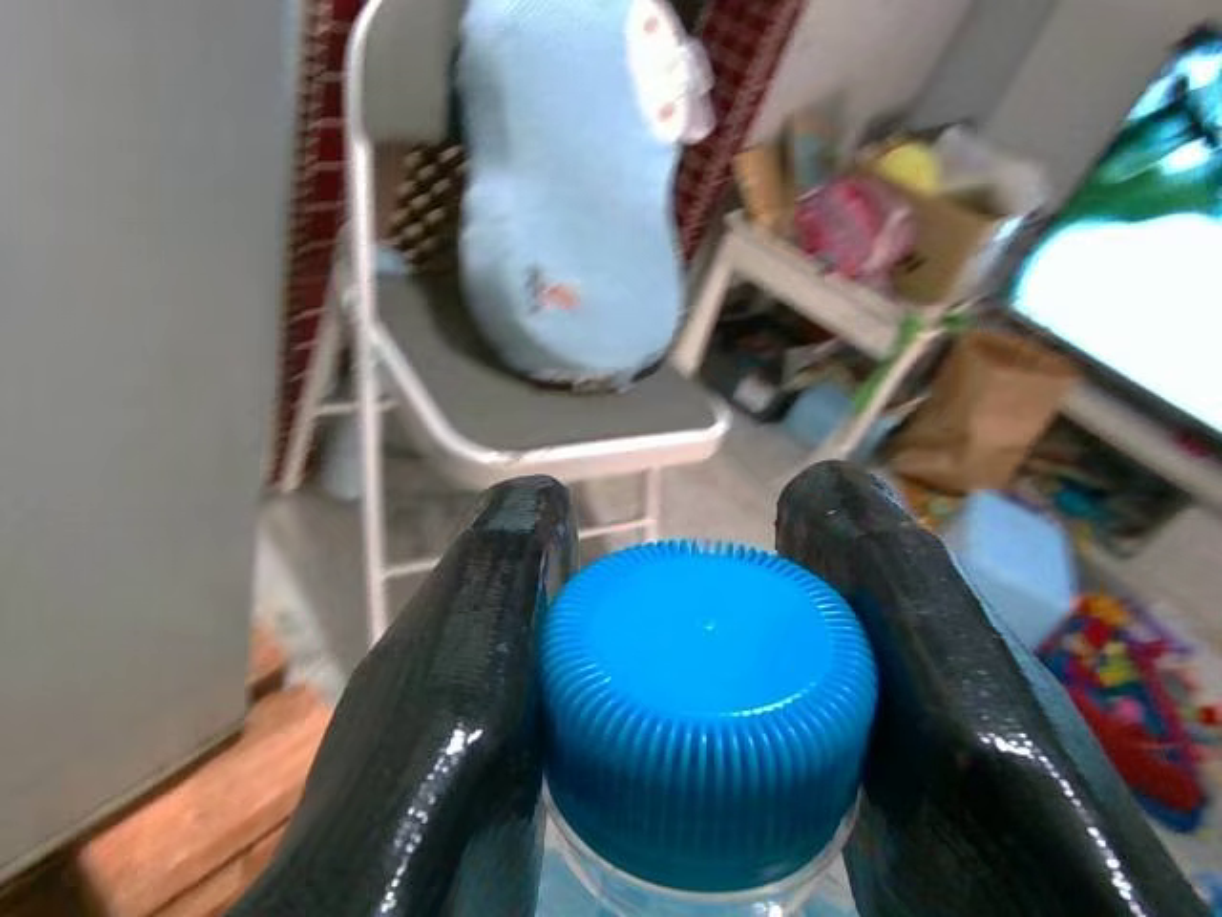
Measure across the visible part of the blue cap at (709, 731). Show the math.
Physical size ≈ 2.7 cm
Edge pixels: (546, 726), (869, 736)
Size in the image = √((869 - 546)² + (736 - 726)²) = 323 px
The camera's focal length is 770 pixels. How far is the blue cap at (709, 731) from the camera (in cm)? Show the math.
Distance = focal length · physical size / size in the image = 770 · 2.7 / 323 = 6.4 cm
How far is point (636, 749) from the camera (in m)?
0.060
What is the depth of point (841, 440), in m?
1.624
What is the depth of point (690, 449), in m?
0.890
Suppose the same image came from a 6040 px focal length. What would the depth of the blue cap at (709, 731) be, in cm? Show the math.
Distance = focal length · physical size / size in the image = 6040 · 2.7 / 323 = 50.5 cm
